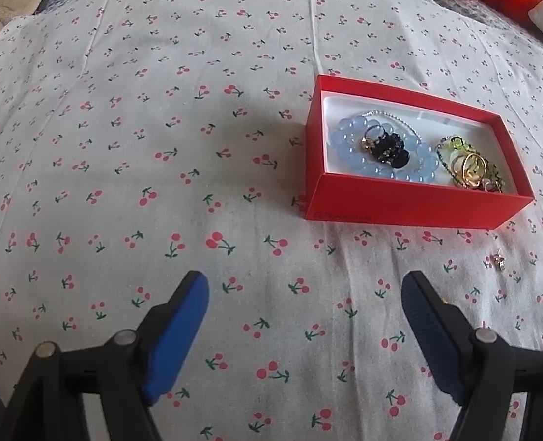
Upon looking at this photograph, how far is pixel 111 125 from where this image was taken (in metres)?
0.240

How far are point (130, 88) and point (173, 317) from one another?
25.8cm

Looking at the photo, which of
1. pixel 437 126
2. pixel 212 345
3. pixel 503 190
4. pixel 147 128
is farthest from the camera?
pixel 147 128

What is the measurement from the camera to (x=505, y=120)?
0.938 feet

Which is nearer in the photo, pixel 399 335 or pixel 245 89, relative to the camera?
pixel 399 335

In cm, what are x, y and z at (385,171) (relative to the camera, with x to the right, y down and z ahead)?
(7.3, -3.1, 18.3)

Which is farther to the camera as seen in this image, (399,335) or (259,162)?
(259,162)

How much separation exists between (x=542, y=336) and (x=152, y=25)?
52.5 cm

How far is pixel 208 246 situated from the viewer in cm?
18.7

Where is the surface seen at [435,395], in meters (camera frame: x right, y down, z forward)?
(0.100, 0.115, 0.149)

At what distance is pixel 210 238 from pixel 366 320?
111 millimetres

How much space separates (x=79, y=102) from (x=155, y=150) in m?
0.133

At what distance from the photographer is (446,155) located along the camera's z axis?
20.1 centimetres

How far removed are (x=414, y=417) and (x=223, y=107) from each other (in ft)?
0.909

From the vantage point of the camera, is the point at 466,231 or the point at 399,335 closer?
the point at 399,335

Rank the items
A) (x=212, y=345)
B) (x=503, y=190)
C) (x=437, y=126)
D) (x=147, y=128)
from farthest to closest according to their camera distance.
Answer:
(x=147, y=128)
(x=437, y=126)
(x=503, y=190)
(x=212, y=345)

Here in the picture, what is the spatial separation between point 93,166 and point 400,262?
0.248 m

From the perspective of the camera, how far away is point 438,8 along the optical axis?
1.188 feet

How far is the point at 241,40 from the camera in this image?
30.1 cm

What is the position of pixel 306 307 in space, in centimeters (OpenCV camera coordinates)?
(2.0, 5.2, 17.6)

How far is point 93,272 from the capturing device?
0.175 m

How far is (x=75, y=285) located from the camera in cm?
17.1

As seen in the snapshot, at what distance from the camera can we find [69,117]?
0.246 meters
